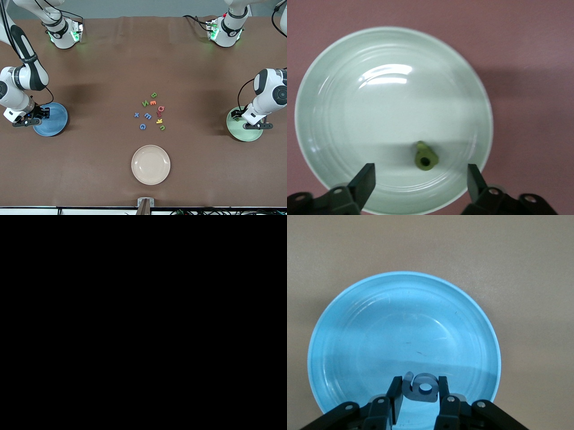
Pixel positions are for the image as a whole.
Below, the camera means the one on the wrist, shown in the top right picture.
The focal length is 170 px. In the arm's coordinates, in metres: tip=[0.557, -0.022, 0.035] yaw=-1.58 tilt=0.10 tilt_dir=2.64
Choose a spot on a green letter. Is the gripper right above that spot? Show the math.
Green letter: pixel (425, 157)
Going straight down, the gripper lands at: (424, 159)
Offset right in the picture ≈ 0.000 m
Offset up in the picture ≈ 0.001 m
Picture right, in the arm's axes = (cos(yaw), sin(yaw)) = (cos(-1.58), sin(-1.58)) = (-0.009, -1.000)
Picture up, in the arm's axes = (-sin(yaw), cos(yaw)) = (1.000, -0.009)
Move = offset right × picture right + offset up × picture up = 0.000 × (-0.009, -1.000) + 0.001 × (1.000, -0.009) = (0.001, 0.000) m
Goal = tip + move = (0.557, -0.022) + (0.001, 0.000) = (0.558, -0.022) m
Length of the move = √(0.001² + 0.000²) = 0.001 m
Lined up (within 0.02 m)? 0.001 < 0.02, so yes
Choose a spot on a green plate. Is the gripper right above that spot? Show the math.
Green plate: pixel (340, 89)
Going straight down, the gripper lands at: (424, 159)
Offset right in the picture ≈ -0.089 m
Offset up in the picture ≈ 0.081 m
Picture right, in the arm's axes = (cos(yaw), sin(yaw)) = (cos(-1.58), sin(-1.58)) = (-0.009, -1.000)
Picture up, in the arm's axes = (-sin(yaw), cos(yaw)) = (1.000, -0.009)
Move = offset right × picture right + offset up × picture up = -0.089 × (-0.009, -1.000) + 0.081 × (1.000, -0.009) = (0.082, 0.088) m
Goal = tip + move = (0.557, -0.022) + (0.082, 0.088) = (0.639, 0.066) m
Length of the move = √(0.082² + 0.088²) = 0.120 m
Lined up (within 0.02 m)? 0.120 ≥ 0.02, so no
